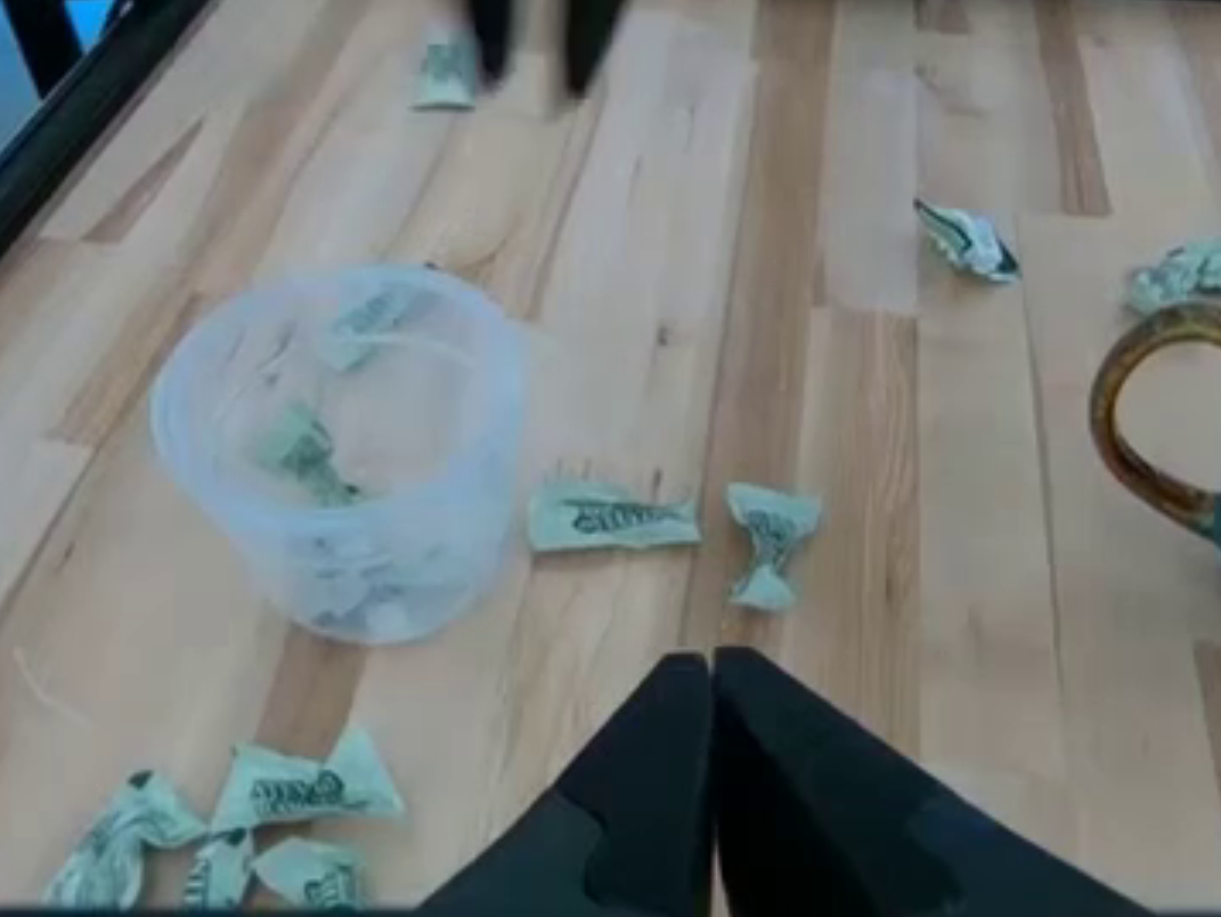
- I need the width of the cup at (374, 354).
Options: 2.2 in | 11.4 in | 6.5 in | 3.8 in
- 3.8 in
